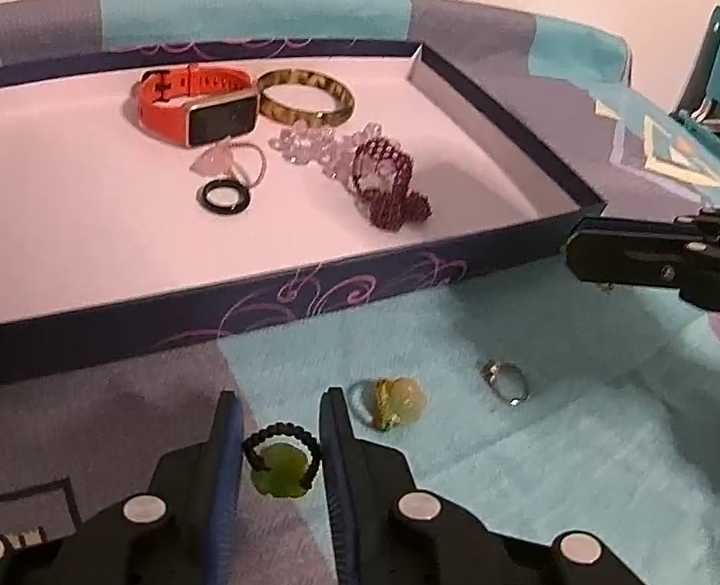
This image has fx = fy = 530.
**Kindly provide the distance between the tray seen at <135, 318> and the green stone seen at <278, 467>.**
roughly 6.8 cm

**Tell me how far into the scene the tray seen at <135, 318> sits, measured from the camera.**
roughly 15.4 cm

**Estimate, in the real 3D scene, the distance from the spot at pixel <614, 305> to the spot at pixel <549, 53>.**
roughly 38.8 cm

**How far does the green stone seen at <278, 467> lie from the point of view of this shot?**
roughly 12.4 cm

**Is the spot at pixel <77, 554> in excess of 10 cm from the lens? (yes/no)**
no

**Please estimate how far the spot at pixel <412, 66> lies from the orange smartwatch seen at <198, 111>.**
roughly 19.0 cm

